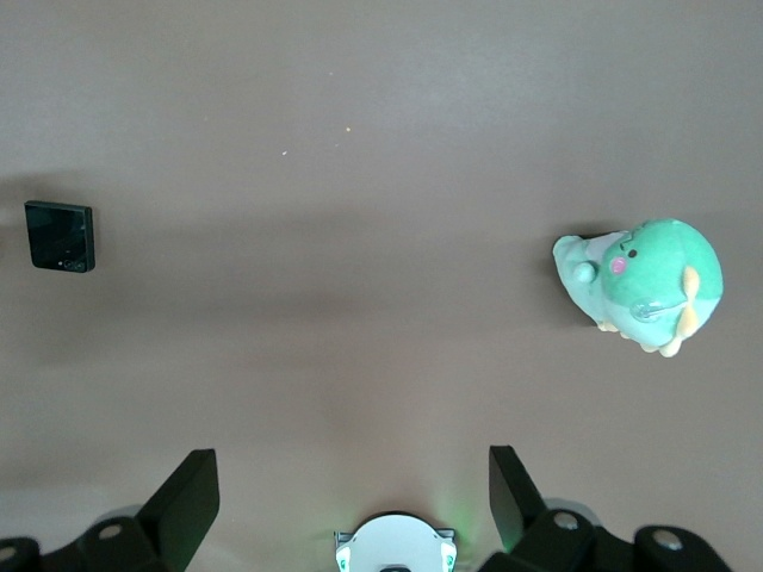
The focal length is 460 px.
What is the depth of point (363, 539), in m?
0.69
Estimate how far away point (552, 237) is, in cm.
57.8
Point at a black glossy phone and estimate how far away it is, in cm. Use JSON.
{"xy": [60, 229], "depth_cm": 56.2}
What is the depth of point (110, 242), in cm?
58.3
